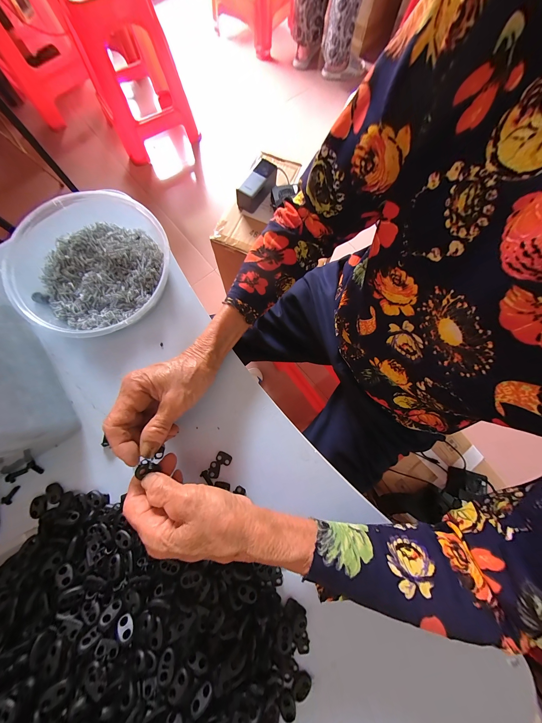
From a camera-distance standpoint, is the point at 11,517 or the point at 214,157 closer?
the point at 11,517

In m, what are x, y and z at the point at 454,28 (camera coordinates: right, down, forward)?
(0.115, -0.209, 0.146)

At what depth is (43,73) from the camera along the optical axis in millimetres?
1101

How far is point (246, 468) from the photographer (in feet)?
0.92

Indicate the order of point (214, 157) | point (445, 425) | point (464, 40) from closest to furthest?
point (464, 40) < point (445, 425) < point (214, 157)

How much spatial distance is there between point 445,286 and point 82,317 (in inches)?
16.00

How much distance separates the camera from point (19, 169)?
3.489 ft

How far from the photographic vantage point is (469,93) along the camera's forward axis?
0.512 ft

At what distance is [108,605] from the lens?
0.708 ft

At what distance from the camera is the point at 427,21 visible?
0.16m

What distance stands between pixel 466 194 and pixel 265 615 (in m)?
0.40

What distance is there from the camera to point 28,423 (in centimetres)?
21.1

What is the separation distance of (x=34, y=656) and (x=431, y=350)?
0.45 metres

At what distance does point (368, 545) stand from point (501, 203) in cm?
27.9

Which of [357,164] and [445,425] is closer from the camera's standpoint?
[357,164]

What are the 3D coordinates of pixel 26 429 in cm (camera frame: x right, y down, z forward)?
(-21.7, 6.0, 20.7)

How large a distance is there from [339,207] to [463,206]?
0.13 m

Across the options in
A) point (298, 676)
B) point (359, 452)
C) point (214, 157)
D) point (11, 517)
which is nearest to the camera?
point (298, 676)

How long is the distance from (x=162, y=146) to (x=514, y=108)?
1582 millimetres

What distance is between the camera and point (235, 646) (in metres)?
0.22

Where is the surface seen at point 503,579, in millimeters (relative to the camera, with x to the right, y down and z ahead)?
(176, 165, 176)

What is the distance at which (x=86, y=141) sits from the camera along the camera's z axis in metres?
1.27

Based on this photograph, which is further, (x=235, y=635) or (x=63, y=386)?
(x=63, y=386)
